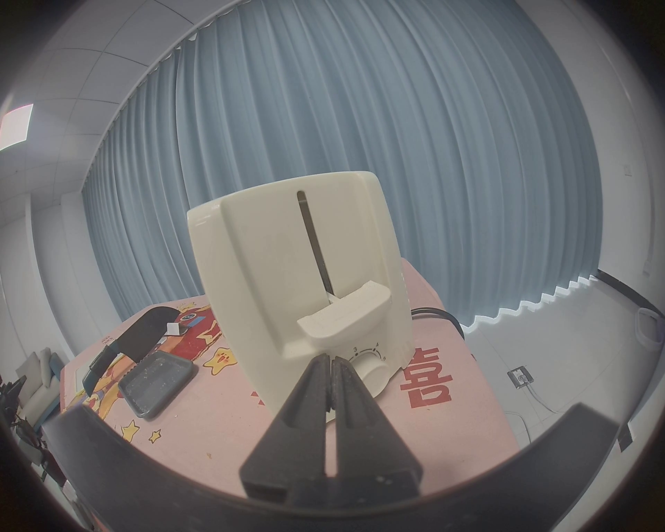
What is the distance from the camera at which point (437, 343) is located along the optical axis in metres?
0.155

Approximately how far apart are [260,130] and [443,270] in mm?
1270

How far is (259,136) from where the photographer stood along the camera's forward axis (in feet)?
2.608

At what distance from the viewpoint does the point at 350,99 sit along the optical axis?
0.697 metres

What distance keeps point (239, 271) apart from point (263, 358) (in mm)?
45

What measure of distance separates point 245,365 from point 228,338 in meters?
0.018

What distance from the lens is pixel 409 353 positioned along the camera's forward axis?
0.461 feet

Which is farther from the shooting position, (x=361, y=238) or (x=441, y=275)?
(x=441, y=275)

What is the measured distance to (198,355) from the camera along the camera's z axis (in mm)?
226

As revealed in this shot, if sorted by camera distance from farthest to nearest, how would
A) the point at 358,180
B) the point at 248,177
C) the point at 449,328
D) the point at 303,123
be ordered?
1. the point at 248,177
2. the point at 303,123
3. the point at 449,328
4. the point at 358,180

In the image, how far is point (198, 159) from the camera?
0.882m

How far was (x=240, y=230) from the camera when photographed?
0.070m

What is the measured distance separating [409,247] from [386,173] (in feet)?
1.314

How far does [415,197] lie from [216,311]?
964 mm

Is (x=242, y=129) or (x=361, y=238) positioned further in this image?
(x=242, y=129)

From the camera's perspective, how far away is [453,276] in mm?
944

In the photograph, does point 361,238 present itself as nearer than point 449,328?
Yes

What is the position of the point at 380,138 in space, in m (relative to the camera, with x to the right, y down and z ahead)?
(0.232, -0.619, 0.748)

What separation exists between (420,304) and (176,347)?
0.429 metres

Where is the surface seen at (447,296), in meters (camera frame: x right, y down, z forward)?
(0.708, 0.188, 0.983)

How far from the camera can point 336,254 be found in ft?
0.314

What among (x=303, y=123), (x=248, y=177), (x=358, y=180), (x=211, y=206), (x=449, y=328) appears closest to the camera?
(x=211, y=206)

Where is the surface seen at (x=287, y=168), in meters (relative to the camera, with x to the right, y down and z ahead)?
(-0.232, -0.504, 0.843)
